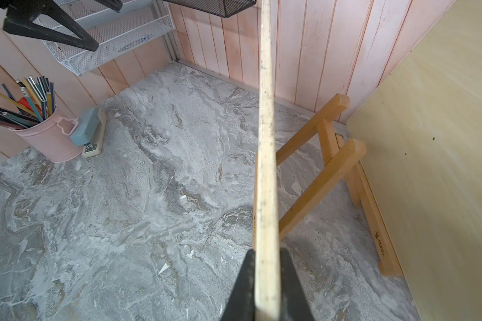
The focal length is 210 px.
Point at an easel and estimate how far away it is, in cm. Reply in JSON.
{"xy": [342, 156], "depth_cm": 23.7}
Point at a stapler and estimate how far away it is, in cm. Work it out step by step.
Position in the image: (89, 134)
Edges: (84, 157), (90, 108)
Apparent size = sqrt((90 - 84)^2 + (157 - 108)^2) = 49 px
Real size: about 13.5 cm
Depth = focal length * real size / apparent size = 210 * 13.5 / 49 = 57.9 cm
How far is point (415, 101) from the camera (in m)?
0.363
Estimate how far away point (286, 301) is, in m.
0.065
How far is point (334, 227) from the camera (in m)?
0.419
